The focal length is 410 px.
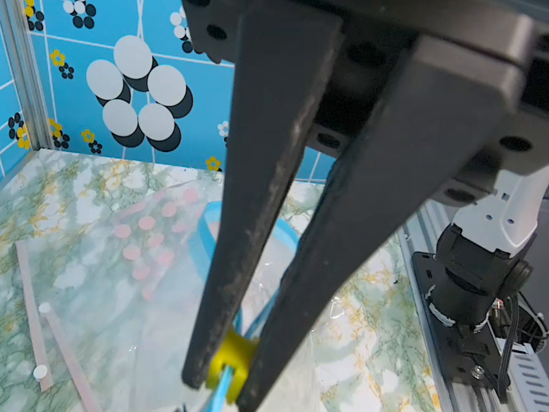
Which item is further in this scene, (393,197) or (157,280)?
(157,280)

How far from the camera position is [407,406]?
0.505 m

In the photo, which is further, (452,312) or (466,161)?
(452,312)

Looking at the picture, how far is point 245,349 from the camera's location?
0.310 feet

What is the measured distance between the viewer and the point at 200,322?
0.092 meters

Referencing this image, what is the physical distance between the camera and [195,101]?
2.669ft

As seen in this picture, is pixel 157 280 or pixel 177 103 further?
pixel 177 103

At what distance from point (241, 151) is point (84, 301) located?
53.3cm

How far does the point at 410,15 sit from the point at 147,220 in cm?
64.8

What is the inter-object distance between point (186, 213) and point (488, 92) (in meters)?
0.656

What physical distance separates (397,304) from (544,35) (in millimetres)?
559

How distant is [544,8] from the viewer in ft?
0.295

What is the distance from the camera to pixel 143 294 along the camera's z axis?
56.2 centimetres

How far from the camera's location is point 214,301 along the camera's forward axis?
9.0 cm

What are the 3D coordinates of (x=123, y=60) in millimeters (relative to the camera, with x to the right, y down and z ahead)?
(-298, -269, 769)

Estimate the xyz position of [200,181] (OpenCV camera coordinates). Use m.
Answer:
(-0.148, -0.044, 0.786)

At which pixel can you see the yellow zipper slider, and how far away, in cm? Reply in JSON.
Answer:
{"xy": [233, 358], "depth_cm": 9.3}

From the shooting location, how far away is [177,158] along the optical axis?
2.921ft
